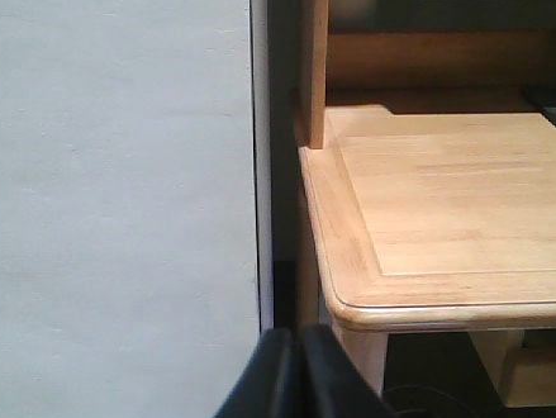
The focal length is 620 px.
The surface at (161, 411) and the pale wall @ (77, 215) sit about 0.32 meters from each other.
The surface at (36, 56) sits 0.66 meters from the camera.
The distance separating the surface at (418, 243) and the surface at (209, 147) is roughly 0.28 meters.
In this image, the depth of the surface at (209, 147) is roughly 0.71 meters.
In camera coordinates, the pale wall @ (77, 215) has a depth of 0.75 meters.
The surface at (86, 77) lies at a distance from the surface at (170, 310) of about 0.32 meters.
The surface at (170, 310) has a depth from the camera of 0.82 meters.
